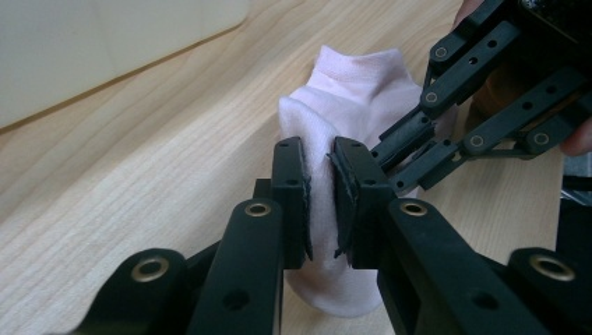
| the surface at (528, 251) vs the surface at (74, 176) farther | The surface at (74, 176) |
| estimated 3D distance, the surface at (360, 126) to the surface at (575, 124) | 9.4 cm |
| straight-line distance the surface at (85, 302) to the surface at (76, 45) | 10.7 cm |
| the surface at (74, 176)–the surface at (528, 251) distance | 16.2 cm |
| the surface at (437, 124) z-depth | 17.1 cm |
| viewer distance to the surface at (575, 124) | 11.9 cm |
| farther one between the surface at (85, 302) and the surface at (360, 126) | The surface at (360, 126) |
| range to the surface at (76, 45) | 13.2 cm |
